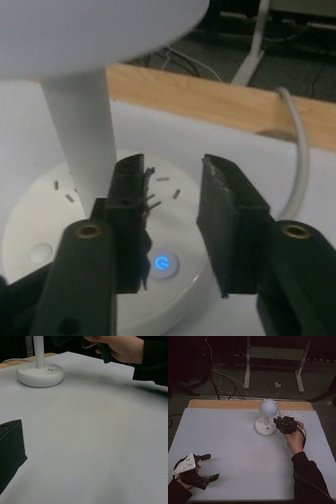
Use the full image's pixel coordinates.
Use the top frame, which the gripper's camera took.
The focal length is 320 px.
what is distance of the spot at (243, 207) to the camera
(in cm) 7.6
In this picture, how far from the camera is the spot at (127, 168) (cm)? 9.5
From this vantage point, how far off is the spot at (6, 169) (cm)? 24.0
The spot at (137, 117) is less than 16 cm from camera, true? Nope.
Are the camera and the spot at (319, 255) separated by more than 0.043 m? Yep.
